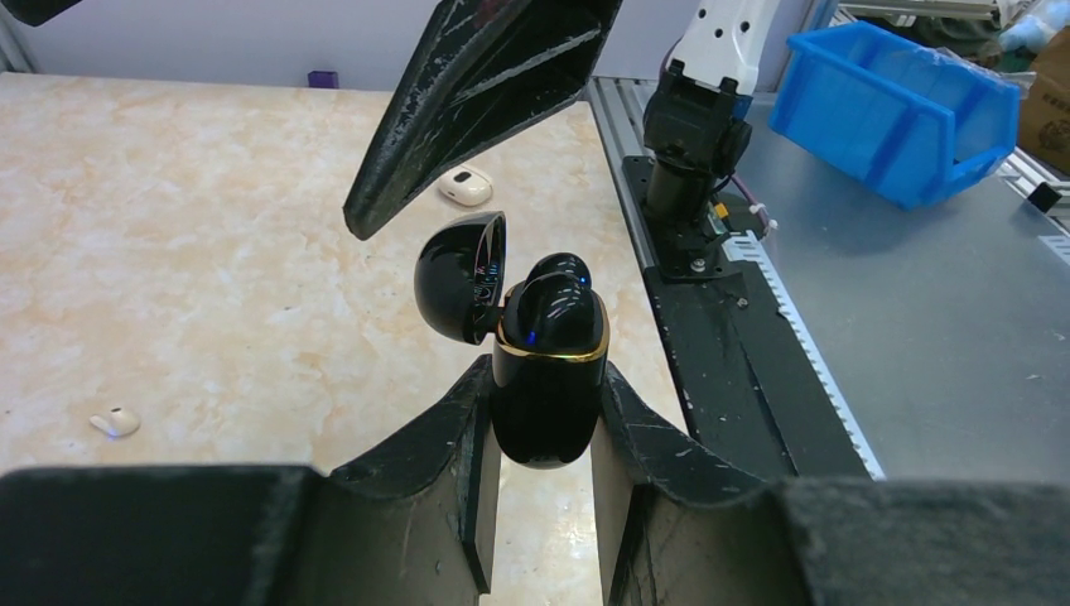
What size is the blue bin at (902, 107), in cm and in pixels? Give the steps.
Real span: about 26.1 cm
Edges: (790, 63), (999, 165)
Apparent span = sqrt((999 - 790)^2 + (165 - 63)^2) = 233 px
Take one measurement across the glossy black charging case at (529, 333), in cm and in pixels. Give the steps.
Real span: about 5.0 cm
Edges: (461, 218), (591, 437)
Apparent span = sqrt((591 - 461)^2 + (437 - 218)^2) = 255 px
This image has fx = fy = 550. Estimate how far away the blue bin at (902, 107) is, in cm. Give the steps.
Depth = focal length * real span / apparent span = 550 * 26.1 / 233 = 61.6 cm
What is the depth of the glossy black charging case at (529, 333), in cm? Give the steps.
Depth = focal length * real span / apparent span = 550 * 5.0 / 255 = 10.8 cm
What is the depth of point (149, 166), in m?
0.545
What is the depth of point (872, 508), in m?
0.032
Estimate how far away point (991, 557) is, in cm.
3.1
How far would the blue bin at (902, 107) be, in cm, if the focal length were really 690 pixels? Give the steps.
Depth = focal length * real span / apparent span = 690 * 26.1 / 233 = 77.3 cm
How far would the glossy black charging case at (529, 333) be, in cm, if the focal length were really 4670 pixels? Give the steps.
Depth = focal length * real span / apparent span = 4670 * 5.0 / 255 = 91.6 cm
